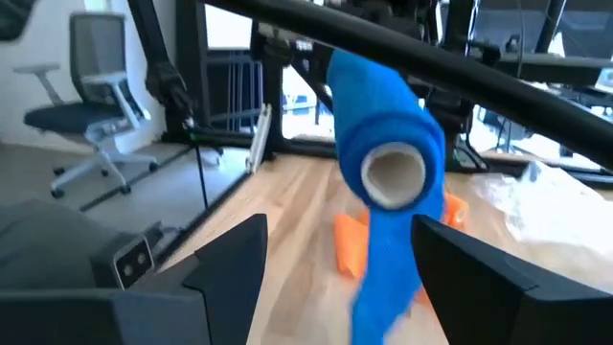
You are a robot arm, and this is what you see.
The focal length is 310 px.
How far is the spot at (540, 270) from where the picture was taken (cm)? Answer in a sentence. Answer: The spot at (540, 270) appears at a camera distance of 6.7 centimeters.
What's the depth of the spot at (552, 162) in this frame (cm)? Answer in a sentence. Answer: Seen from the camera, the spot at (552, 162) lies at a depth of 67.8 centimeters.
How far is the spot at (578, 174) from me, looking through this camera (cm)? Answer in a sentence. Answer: The z-distance from the camera to the spot at (578, 174) is 61.5 centimeters.
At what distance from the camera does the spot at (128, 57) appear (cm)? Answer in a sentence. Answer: The spot at (128, 57) sits 213.8 centimeters from the camera.
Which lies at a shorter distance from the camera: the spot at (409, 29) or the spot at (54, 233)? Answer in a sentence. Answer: Between the spot at (409, 29) and the spot at (54, 233), the one closer to the camera is the spot at (409, 29).
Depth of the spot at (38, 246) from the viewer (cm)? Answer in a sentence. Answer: The spot at (38, 246) appears at a camera distance of 45.4 centimeters.
